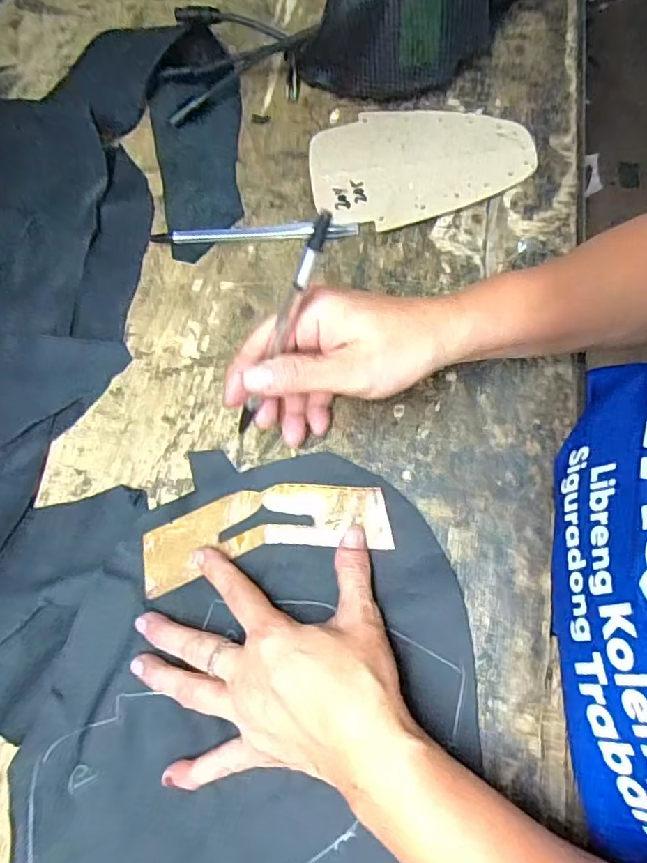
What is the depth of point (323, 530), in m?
0.325
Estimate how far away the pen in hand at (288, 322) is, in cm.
26.9
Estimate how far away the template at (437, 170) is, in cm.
40.7
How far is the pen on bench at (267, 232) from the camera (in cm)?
38.9
